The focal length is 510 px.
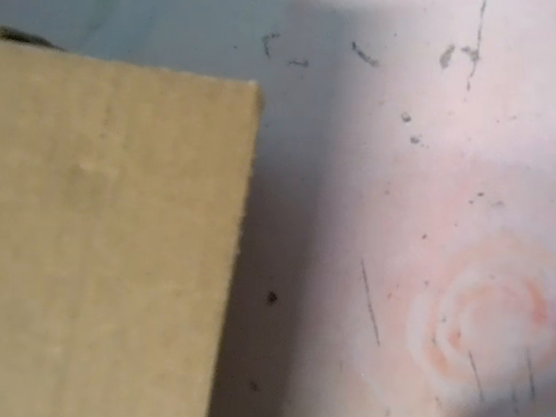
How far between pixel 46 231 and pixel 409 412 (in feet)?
0.24

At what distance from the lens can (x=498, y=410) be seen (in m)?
0.09

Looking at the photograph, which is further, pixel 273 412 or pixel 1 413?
pixel 273 412

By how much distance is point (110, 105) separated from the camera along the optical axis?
0.11 meters

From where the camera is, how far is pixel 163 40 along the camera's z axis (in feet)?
0.58

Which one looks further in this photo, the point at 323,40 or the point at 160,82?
the point at 323,40

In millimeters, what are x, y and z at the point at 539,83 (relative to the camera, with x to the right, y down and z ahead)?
(54, -25, 97)

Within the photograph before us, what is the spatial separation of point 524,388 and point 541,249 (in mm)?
25

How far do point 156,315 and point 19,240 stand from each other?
1.11 inches

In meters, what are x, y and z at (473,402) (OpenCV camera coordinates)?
(0.039, 0.036, 0.096)

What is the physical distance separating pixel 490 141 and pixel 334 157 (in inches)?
1.56

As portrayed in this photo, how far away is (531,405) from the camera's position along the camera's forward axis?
0.09 m

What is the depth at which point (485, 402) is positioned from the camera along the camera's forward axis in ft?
0.31

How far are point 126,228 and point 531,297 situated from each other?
75mm

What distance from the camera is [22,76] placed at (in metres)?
0.12

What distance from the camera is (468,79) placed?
108 mm

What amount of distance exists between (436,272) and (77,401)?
6.7 cm

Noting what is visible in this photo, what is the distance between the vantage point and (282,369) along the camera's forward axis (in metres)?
0.13

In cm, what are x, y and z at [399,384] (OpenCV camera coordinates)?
(2.6, 3.5, 10.8)

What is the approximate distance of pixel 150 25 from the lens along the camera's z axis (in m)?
0.18

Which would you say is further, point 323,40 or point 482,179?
point 323,40
